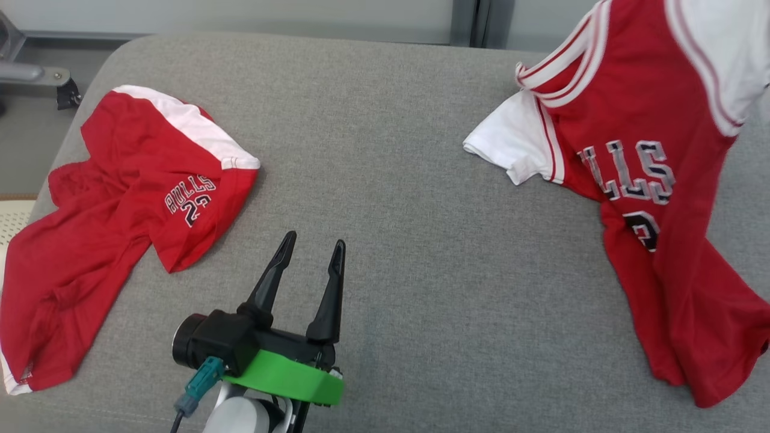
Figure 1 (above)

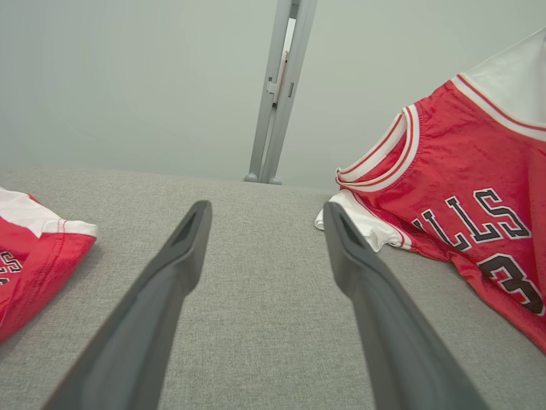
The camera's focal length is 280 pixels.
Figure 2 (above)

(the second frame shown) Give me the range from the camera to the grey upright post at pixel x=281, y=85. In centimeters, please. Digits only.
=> 67.4
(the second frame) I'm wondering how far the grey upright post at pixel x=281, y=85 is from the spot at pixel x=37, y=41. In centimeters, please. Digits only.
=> 53.7
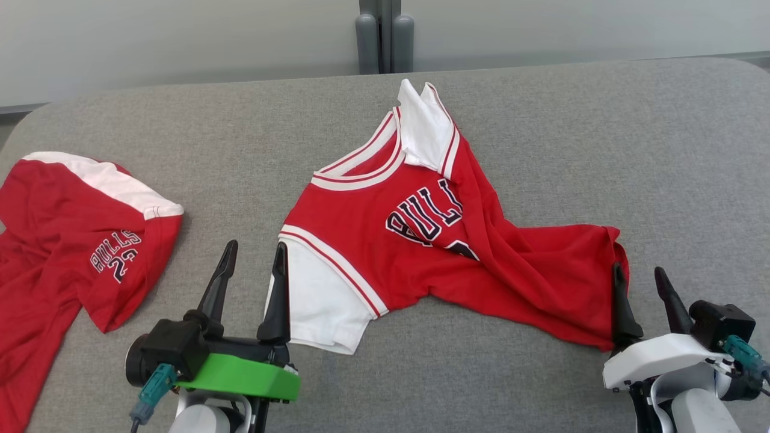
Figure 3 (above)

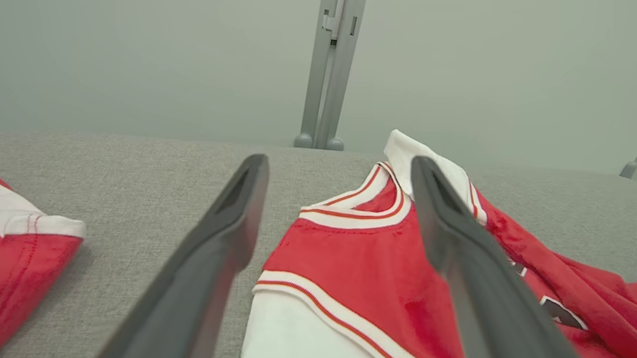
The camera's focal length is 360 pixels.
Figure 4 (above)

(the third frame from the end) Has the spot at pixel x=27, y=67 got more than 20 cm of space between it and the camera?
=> yes
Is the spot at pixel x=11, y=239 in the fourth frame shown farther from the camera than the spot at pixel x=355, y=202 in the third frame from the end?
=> no
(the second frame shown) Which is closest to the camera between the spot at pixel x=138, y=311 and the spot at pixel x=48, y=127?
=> spot at pixel x=138, y=311
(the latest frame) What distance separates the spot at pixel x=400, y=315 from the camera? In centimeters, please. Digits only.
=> 23.9
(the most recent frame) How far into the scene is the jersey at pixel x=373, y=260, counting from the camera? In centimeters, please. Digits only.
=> 27.7
